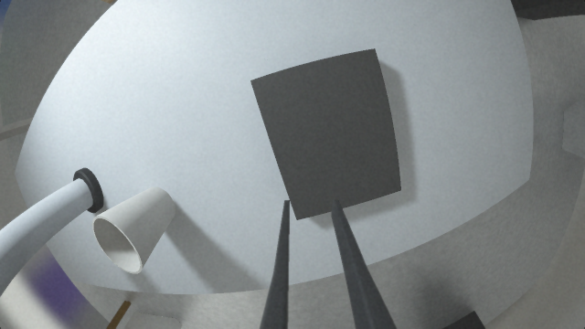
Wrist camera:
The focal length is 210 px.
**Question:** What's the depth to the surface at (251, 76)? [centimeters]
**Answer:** around 21.4 centimetres

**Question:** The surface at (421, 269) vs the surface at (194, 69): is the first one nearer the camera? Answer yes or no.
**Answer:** no

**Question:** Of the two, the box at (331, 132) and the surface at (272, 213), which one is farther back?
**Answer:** the surface at (272, 213)

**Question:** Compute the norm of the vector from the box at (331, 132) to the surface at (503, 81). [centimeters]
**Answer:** around 32.0 centimetres

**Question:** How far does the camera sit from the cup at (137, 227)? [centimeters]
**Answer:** around 17.8 centimetres

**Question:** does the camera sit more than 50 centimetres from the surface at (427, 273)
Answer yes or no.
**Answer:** yes

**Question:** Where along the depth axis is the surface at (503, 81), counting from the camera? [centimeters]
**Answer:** around 19.3 centimetres

